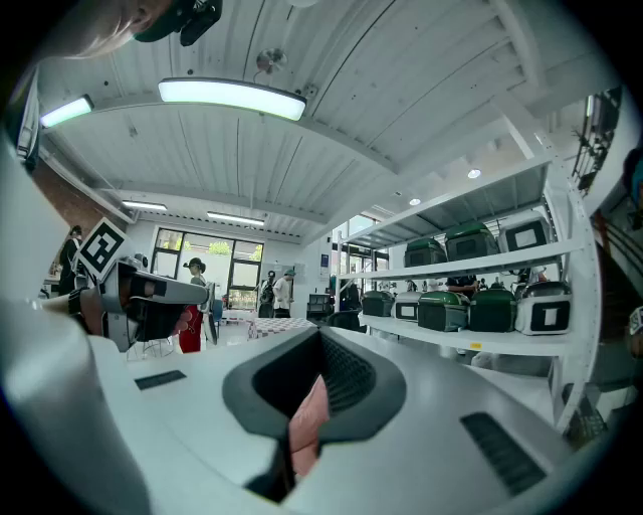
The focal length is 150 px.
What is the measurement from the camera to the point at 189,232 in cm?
370.2

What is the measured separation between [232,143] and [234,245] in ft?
11.098

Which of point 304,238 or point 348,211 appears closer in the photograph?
point 348,211

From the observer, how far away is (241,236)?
14.217 ft

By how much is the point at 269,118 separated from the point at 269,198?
1855 mm

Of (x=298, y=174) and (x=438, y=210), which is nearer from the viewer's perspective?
(x=438, y=210)

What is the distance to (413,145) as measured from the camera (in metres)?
1.377

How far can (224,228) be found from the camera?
4.048 meters

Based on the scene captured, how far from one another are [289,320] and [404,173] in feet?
8.319

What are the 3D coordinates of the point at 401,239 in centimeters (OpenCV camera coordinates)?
(92.8, -16.5, 163.2)

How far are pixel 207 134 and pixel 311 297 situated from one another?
14.705ft

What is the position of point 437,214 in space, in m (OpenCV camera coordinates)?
(0.903, -0.306, 0.989)

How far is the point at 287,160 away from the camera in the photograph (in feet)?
5.998

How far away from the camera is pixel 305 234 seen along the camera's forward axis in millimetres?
4698

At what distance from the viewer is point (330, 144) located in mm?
1333

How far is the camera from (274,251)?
14.837 ft

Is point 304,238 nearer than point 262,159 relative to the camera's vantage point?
No

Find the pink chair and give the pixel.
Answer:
(303,427)
